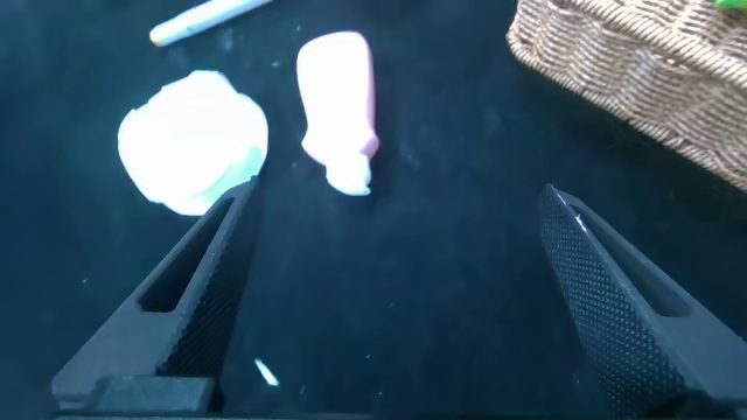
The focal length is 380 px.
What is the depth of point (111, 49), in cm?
36.2
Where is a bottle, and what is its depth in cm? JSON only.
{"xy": [333, 65], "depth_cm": 26.2}
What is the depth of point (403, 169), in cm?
25.9
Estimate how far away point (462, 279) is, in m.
0.23
